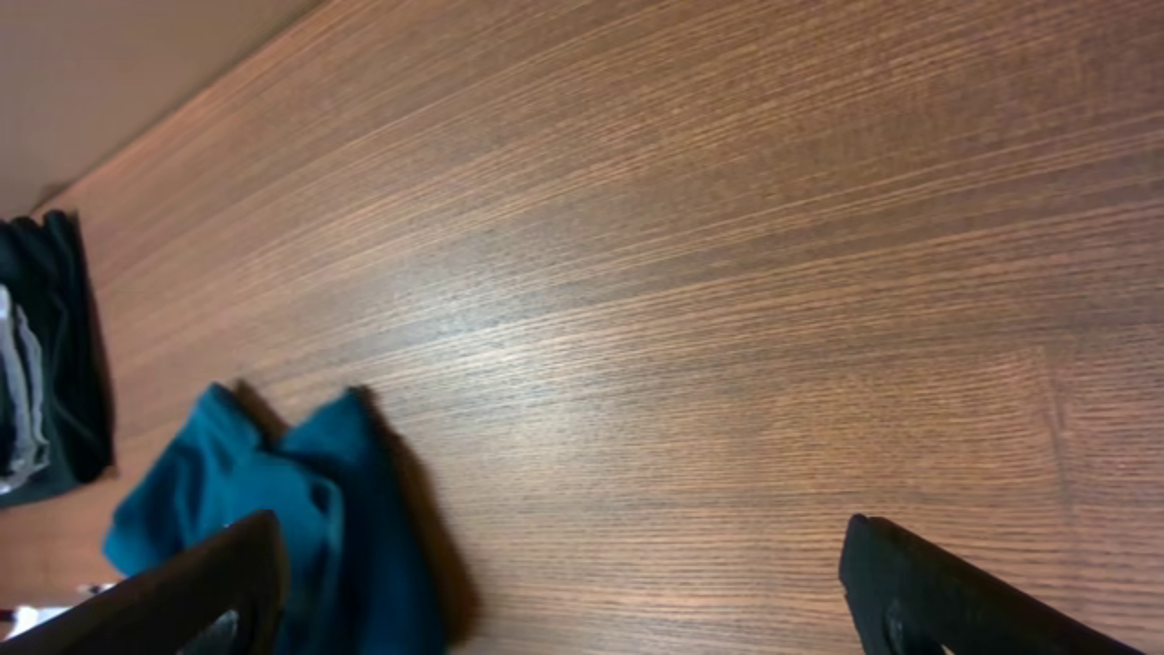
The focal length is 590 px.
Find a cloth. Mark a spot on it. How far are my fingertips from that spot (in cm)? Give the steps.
Where the fingertips would meet: pixel (575, 542), depth ≈ 9.5 cm
Cloth: pixel (42, 257), depth ≈ 51.7 cm
Forward = object depth - fingertip depth = 51.7 - 9.5 = 42.2 cm
Right of the fingertips ≈ -47.2 cm
Down from the fingertips ≈ -9.5 cm
Total distance = √(forward² + right² + down²) = √(42.2² + (-47.2)² + (-9.5)²) = 64.0 cm
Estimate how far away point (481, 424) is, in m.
0.32
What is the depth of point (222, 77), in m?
0.43
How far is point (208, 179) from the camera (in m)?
0.44
